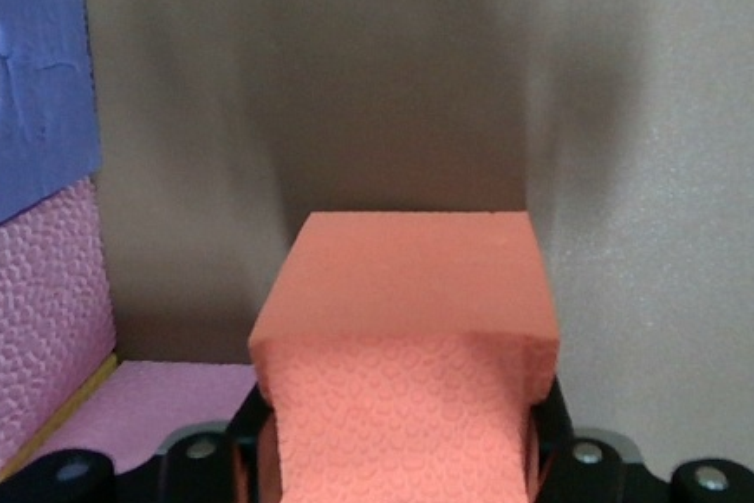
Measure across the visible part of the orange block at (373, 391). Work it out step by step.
True span ≈ 5.5 cm
Opposite edges: (264, 391), (546, 391)
Span in pixels = 546 - 264 = 282 px
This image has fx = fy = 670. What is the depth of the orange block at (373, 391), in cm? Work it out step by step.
Depth = focal length * true span / span in pixels = 670 * 5.5 / 282 = 13.1 cm
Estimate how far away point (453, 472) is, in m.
0.135
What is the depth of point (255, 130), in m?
0.183
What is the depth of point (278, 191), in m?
0.188
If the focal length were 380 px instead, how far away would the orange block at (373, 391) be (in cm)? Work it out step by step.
Depth = focal length * true span / span in pixels = 380 * 5.5 / 282 = 7.4 cm
